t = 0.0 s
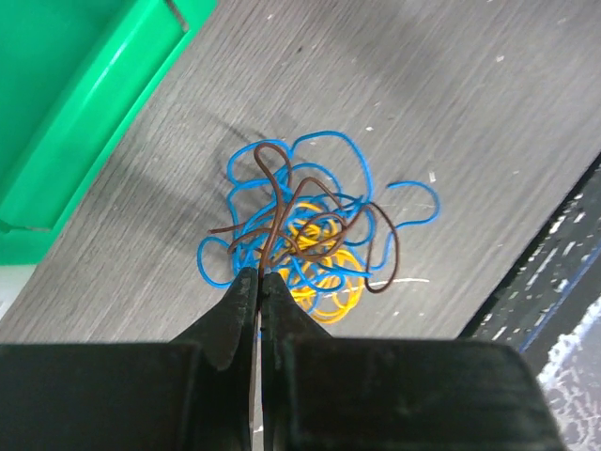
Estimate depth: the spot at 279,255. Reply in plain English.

0.214 m or so.

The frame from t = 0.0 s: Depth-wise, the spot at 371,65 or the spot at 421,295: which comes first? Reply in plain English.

The spot at 371,65 is closest.

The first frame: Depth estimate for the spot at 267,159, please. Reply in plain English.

Its depth is about 0.206 m.

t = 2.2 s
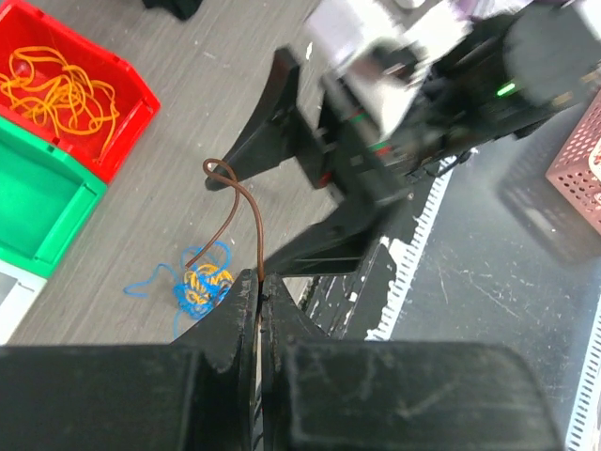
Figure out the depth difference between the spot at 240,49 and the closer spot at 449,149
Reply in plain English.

The gap is 0.272 m.

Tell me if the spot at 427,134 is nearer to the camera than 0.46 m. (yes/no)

yes

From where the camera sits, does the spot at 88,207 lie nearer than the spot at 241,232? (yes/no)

yes

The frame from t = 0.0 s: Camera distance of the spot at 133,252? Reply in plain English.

About 0.190 m from the camera.

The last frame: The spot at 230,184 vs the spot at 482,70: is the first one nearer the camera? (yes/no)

no

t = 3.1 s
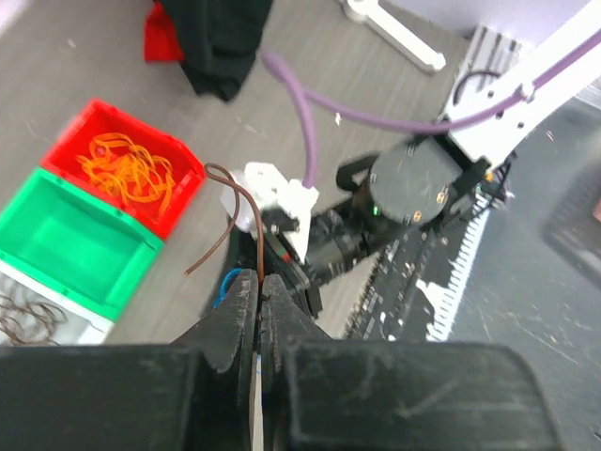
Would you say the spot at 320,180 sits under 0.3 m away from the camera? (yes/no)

no

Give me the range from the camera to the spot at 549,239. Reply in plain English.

About 0.689 m from the camera.

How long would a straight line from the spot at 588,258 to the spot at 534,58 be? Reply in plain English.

The distance is about 0.498 m.

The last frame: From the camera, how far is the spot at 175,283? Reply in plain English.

The camera is 0.554 m from the spot at 175,283.

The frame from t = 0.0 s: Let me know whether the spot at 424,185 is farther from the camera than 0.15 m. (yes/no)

yes

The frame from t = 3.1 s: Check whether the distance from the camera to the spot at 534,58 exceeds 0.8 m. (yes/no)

no

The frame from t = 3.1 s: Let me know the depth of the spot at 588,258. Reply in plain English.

The camera is 0.691 m from the spot at 588,258.

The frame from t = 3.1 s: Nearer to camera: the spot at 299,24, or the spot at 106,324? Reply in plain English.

The spot at 106,324 is the nearer one.

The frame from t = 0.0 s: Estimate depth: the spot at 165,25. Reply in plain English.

I'd say 0.132 m.

